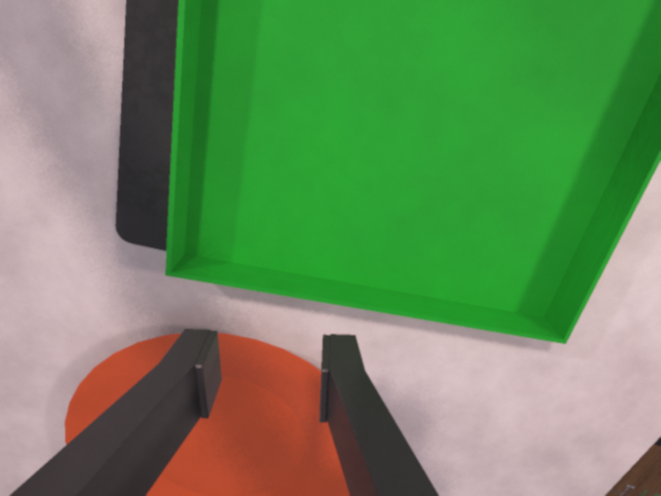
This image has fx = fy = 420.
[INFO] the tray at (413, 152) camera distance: 26.9 centimeters.
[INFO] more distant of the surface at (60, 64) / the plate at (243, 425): The plate at (243, 425).
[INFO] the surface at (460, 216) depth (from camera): 28.7 centimeters.
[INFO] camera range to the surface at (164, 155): 27.2 centimeters.
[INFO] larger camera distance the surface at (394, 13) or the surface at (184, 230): The surface at (184, 230).
